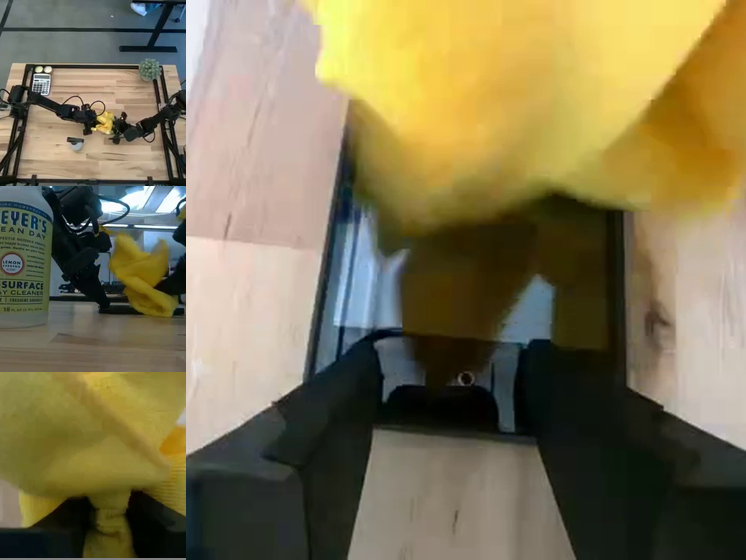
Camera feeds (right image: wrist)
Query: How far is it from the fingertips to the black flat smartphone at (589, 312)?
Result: 0.041 metres.
